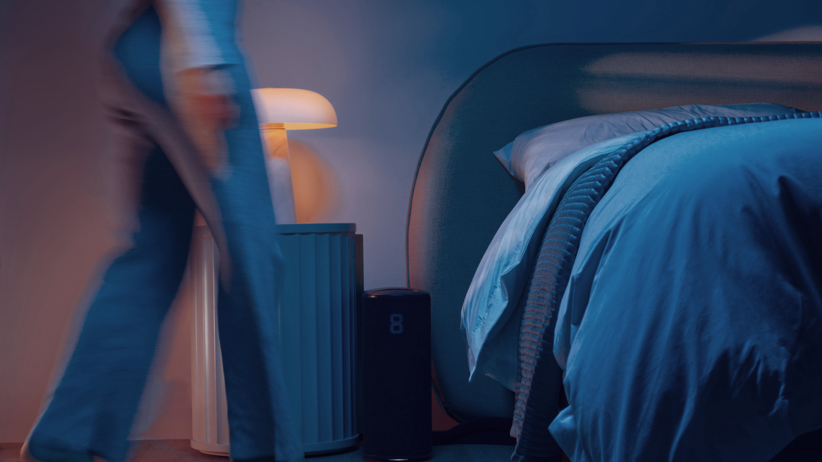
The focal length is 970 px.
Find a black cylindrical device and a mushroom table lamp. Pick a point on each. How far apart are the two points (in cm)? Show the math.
Black cylindrical device: pixel (396, 374), depth ≈ 243.9 cm
Mushroom table lamp: pixel (275, 136), depth ≈ 261.8 cm
Difference in the image plane ≈ 70.6 cm
Depth difference = 261.8 − 243.9 = 17.9 cm
Total distance = √(difference in the image plane² + depth difference²) = √(70.6² + 17.9²) = 72.8 cm
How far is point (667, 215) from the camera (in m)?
1.46
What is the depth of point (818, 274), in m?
1.41
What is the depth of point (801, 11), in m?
3.14
